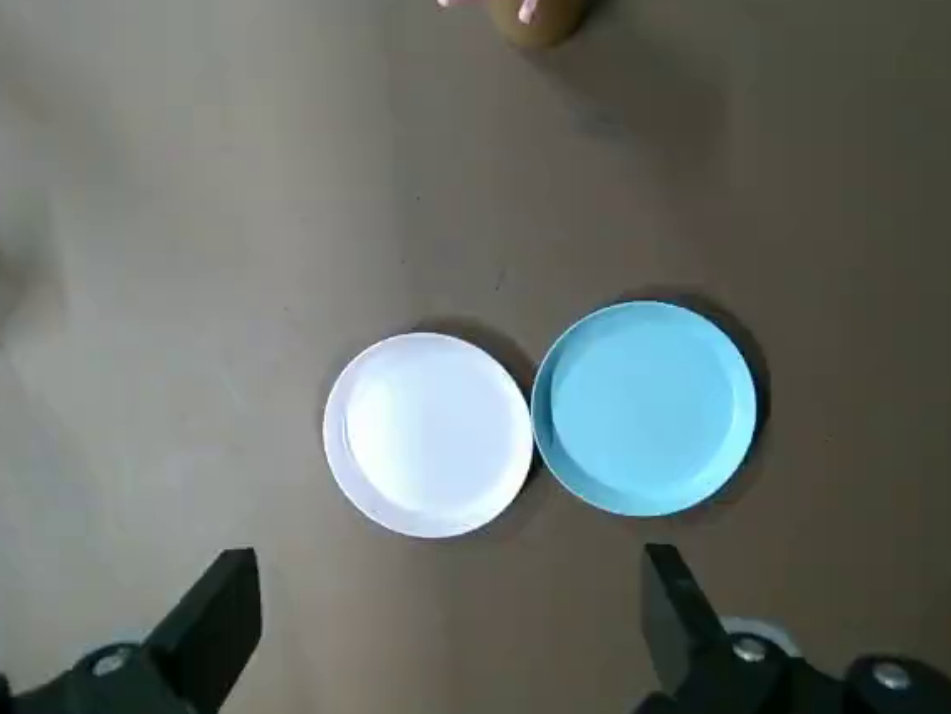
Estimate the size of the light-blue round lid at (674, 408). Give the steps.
Actual size ≈ 18.4 cm
Edges: (531, 408), (755, 408)
Apparent size = 755 - 531 = 224 px
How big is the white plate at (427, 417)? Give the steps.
Actual size ≈ 18.3 cm
Edges: (325, 435), (531, 435)
Apparent size = 531 - 325 = 206 px
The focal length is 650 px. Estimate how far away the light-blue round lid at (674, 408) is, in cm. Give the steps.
Depth = focal length · actual size / apparent size = 650 · 18.4 / 224 = 53.4 cm
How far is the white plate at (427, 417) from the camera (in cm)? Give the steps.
Depth = focal length · actual size / apparent size = 650 · 18.3 / 206 = 57.7 cm
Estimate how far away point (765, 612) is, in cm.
56.8
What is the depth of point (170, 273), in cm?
58.5
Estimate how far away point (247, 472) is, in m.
0.606
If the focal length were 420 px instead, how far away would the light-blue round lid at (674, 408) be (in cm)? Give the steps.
Depth = focal length · actual size / apparent size = 420 · 18.4 / 224 = 34.5 cm
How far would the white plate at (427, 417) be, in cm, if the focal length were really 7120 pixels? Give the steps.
Depth = focal length · actual size / apparent size = 7120 · 18.3 / 206 = 632.5 cm
